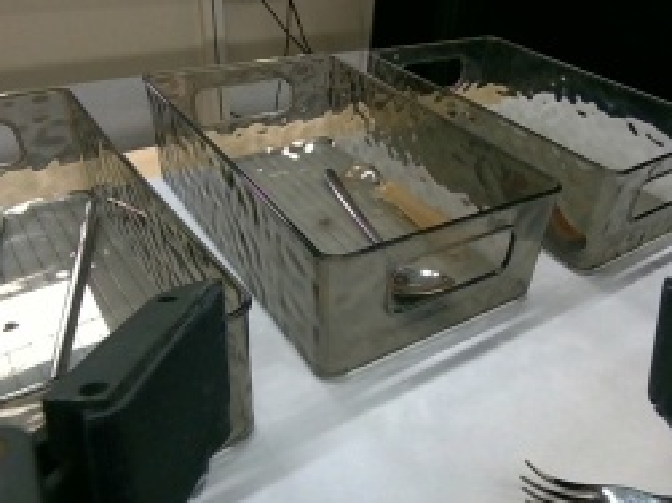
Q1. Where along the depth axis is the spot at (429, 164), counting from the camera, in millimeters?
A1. about 411 millimeters

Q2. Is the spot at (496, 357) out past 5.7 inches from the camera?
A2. yep

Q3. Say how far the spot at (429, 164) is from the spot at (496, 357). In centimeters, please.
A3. about 16.0 centimeters

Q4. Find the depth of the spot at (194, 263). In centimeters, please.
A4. about 26.5 centimeters

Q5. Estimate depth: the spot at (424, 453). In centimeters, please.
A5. about 25.6 centimeters

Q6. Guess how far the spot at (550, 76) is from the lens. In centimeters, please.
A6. about 52.8 centimeters

